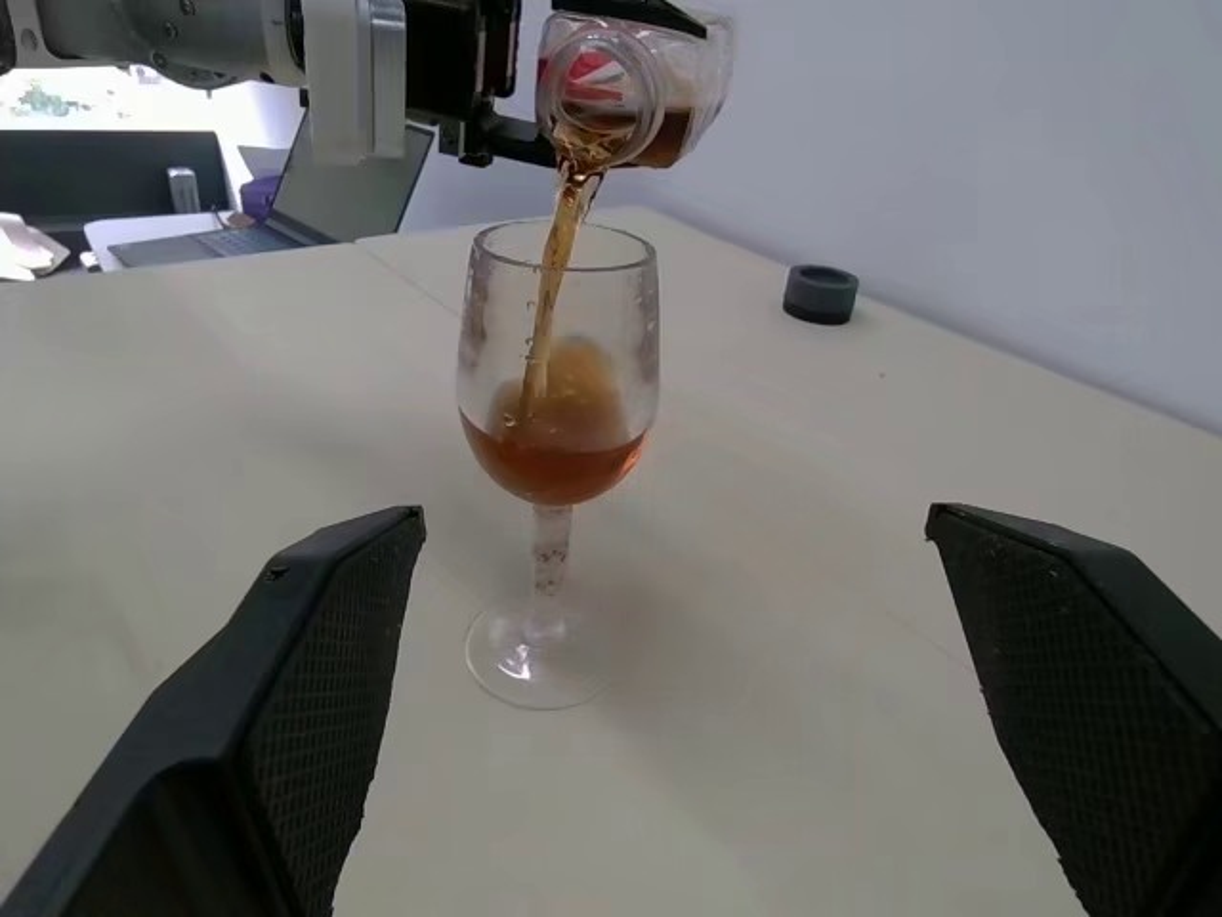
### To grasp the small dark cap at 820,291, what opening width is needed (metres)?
That'd be about 0.061 metres.

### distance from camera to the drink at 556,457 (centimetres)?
23.9 centimetres.

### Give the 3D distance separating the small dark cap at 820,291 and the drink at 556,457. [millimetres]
My estimate is 490 millimetres.

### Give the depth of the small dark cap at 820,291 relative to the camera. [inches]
Roughly 25.9 inches from the viewpoint.

